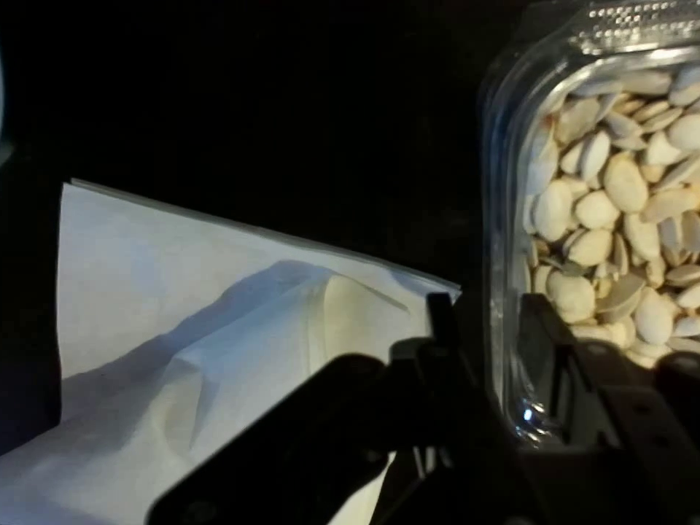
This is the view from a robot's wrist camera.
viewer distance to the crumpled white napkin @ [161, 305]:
24.7 centimetres.
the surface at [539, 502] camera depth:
7.1 centimetres.
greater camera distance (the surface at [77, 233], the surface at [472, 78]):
The surface at [77, 233].
